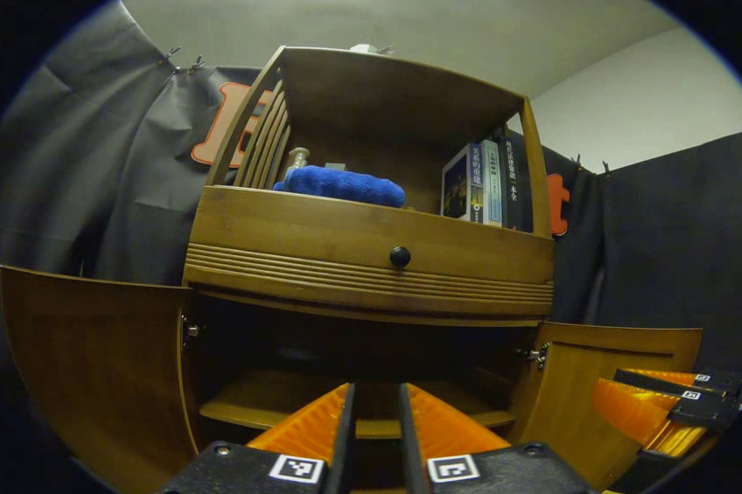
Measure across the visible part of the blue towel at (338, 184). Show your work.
Physical span ≈ 17.8 cm
Opposite edges: (285, 176), (404, 194)
Span in pixels = √((404 − 285)² + (194 − 176)²) = 120 px
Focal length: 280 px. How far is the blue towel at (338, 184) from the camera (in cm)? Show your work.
Depth = focal length × physical span / span in pixels = 280 × 17.8 / 120 = 41.5 cm
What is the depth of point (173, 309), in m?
0.27
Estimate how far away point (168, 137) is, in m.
0.58
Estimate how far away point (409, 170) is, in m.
0.78
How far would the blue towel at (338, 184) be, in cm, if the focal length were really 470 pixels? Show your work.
Depth = focal length × physical span / span in pixels = 470 × 17.8 / 120 = 69.7 cm
